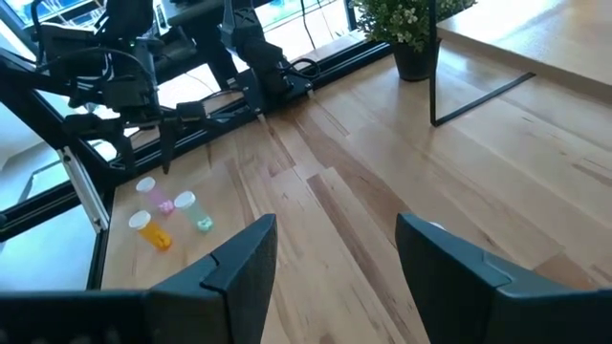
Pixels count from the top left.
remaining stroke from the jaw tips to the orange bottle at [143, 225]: 25.2 centimeters
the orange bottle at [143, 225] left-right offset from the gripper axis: 22.9 centimeters left
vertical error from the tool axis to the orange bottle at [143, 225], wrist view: 14.7 centimeters down
